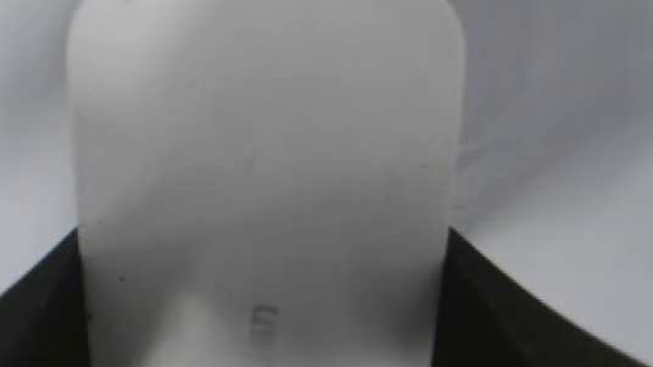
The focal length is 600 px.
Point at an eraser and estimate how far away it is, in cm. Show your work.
Position in the image: (264, 143)
Edges: (77, 203), (450, 203)
Apparent size = 450 - 77 = 373 px
True size ≈ 5.9 cm
Depth = focal length × true size / apparent size = 600 × 5.9 / 373 = 9.5 cm
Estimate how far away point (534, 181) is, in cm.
14.5
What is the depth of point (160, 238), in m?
0.095
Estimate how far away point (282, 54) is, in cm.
8.8
